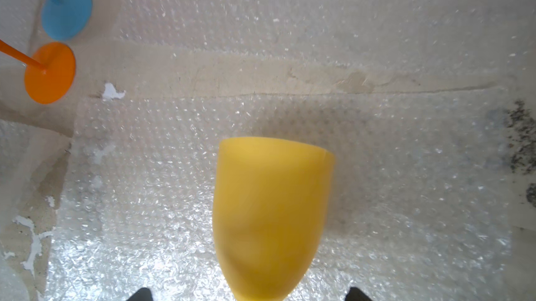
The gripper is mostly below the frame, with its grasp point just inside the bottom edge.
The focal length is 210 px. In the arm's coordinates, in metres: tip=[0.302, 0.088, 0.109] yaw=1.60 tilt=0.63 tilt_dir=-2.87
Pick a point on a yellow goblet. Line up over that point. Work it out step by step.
Yellow goblet: pixel (272, 174)
Going straight down, the gripper lands at: (257, 281)
Offset right in the image ~ 0.011 m
Offset up in the image ~ 0.056 m
Image right, in the arm's axes = (cos(yaw), sin(yaw)) = (cos(1.60), sin(1.60)) = (-0.029, 1.000)
Image up, in the arm's axes = (-sin(yaw), cos(yaw)) = (-1.000, -0.029)
Move = offset right * image right + offset up * image up = 0.011 * (-0.029, 1.000) + 0.056 * (-1.000, -0.029) = (-0.056, 0.009) m
New position = tip + move = (0.302, 0.088) + (-0.056, 0.009) = (0.246, 0.097) m
Distance to move = sqrt((-0.056)**2 + 0.009**2) = 0.057 m
Already lined up (within 0.02 m)? 0.057 >= 0.02, so no
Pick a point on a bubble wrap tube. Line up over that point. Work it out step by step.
Bubble wrap tube: pixel (2, 151)
Going straight down, the gripper lands at: (257, 281)
Offset right in the image ~ -0.332 m
Offset up in the image ~ 0.106 m
Image right, in the arm's axes = (cos(yaw), sin(yaw)) = (cos(1.60), sin(1.60)) = (-0.029, 1.000)
Image up, in the arm's axes = (-sin(yaw), cos(yaw)) = (-1.000, -0.029)
Move = offset right * image right + offset up * image up = -0.332 * (-0.029, 1.000) + 0.106 * (-1.000, -0.029) = (-0.096, -0.335) m
New position = tip + move = (0.302, 0.088) + (-0.096, -0.335) = (0.206, -0.247) m
Distance to move = sqrt((-0.096)**2 + (-0.335)**2) = 0.348 m
Already lined up (within 0.02 m)? 0.348 >= 0.02, so no
